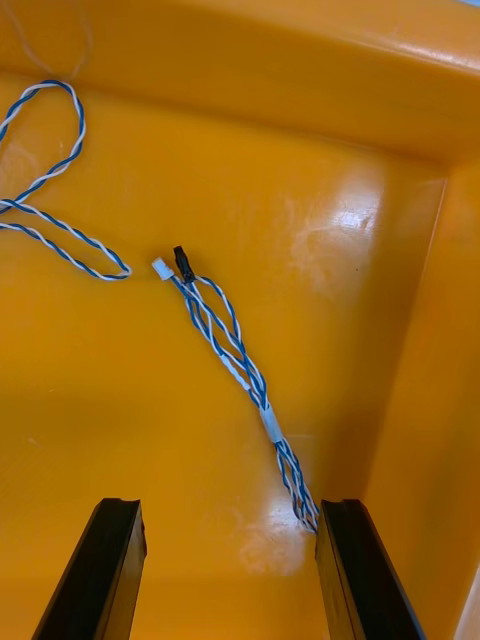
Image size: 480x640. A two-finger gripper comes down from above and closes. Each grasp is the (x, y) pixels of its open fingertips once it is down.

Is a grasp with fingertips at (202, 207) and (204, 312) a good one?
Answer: No

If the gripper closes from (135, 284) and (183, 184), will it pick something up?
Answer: No

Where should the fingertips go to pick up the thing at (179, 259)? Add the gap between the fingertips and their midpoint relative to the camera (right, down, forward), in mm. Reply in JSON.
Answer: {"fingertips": [[152, 276], [213, 249]], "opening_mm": 27, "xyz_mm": [-20, -23, 160]}

